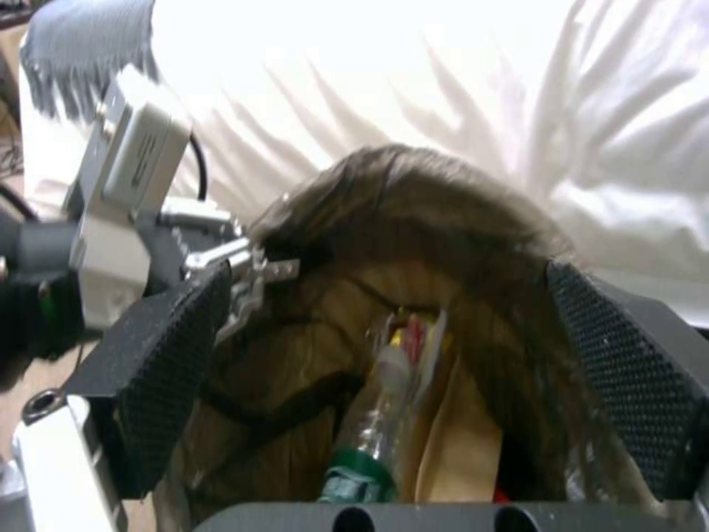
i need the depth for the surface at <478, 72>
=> Maybe 327 mm.
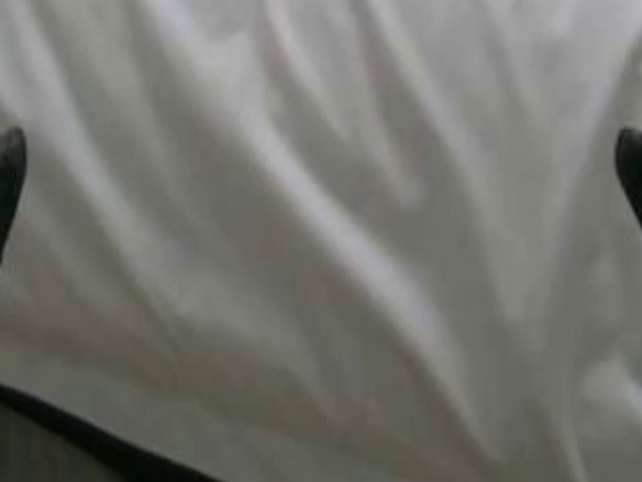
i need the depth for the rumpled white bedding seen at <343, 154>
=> Maybe 341 mm.
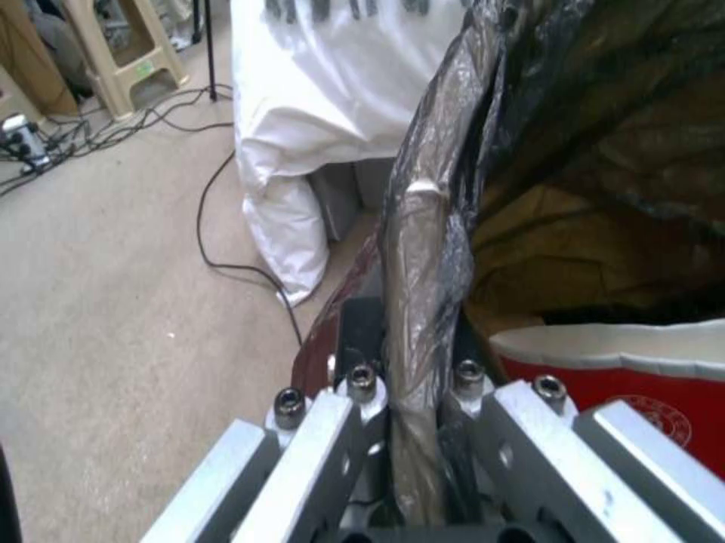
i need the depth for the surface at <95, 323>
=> Maybe 873 mm.
